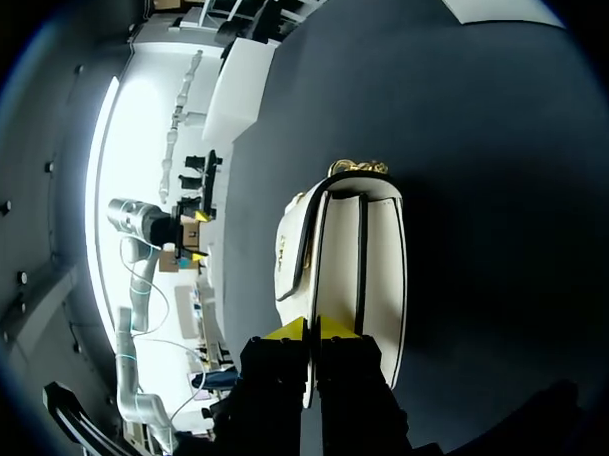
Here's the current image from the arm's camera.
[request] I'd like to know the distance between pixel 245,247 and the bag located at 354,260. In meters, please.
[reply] 0.481 meters
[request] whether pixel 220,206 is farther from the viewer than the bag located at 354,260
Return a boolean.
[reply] True
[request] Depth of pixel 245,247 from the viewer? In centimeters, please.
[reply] 56.5 centimeters
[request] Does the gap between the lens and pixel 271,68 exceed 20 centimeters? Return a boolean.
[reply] True
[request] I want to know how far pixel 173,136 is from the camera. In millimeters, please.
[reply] 1698 millimeters
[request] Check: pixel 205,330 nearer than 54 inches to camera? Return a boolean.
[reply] False
